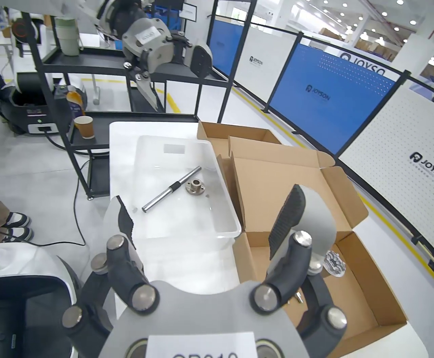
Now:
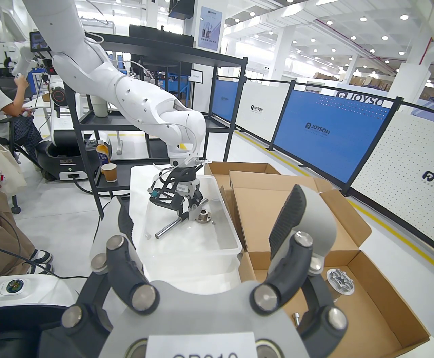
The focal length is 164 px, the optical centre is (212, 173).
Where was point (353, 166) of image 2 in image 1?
[343, 137]
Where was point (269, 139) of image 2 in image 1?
[265, 99]
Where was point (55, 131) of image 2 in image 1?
[18, 74]
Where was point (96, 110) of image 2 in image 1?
[64, 46]
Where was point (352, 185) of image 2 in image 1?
[340, 157]
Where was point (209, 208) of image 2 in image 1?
[202, 178]
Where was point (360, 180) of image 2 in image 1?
[349, 153]
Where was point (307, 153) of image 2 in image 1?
[300, 118]
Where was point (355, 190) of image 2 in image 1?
[342, 162]
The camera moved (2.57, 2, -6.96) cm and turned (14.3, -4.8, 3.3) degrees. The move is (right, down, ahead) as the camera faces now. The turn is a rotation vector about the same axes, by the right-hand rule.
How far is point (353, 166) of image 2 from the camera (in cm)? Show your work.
In image 1: (343, 137)
Lens distortion: too large to triangulate
Depth ≈ 181.4 cm
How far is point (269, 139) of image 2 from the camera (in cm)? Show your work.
In image 1: (265, 99)
Lens distortion: small
Corrected for the turn = (265, 99) rotated by (-14.3, 4.8, -3.3) degrees = (273, 140)
Disparity in x = 273 - 269 = 4 px, too small to triangulate
Depth ≈ 306.8 cm
